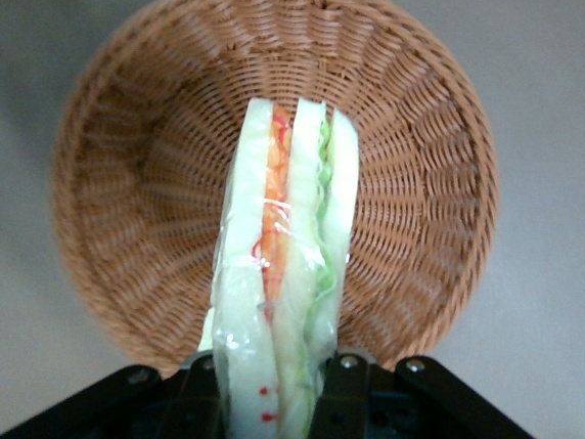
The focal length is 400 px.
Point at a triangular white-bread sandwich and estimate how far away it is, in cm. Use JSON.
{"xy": [280, 259], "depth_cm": 12.8}
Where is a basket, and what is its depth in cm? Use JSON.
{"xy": [148, 134], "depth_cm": 28.6}
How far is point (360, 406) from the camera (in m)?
0.090
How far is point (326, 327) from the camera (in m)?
0.128
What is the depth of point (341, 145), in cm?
14.9
